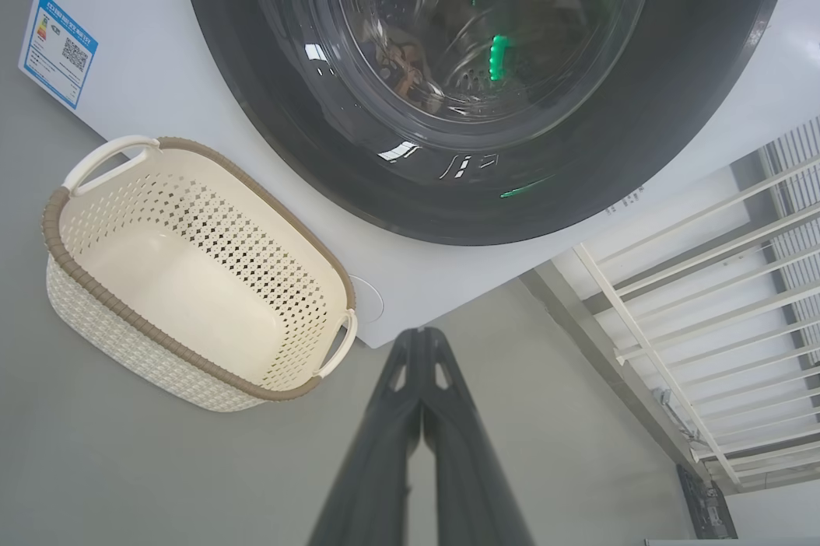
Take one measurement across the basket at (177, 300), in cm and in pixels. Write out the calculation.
Actual size ≈ 23.0 cm
Endpoints: (125, 366), (265, 192)
Size in the image = sqrt((265 - 125)^2 + (366 - 192)^2) = 223 px
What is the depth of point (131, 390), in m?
0.376
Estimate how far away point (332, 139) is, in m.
0.375
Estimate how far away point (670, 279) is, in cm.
148.0
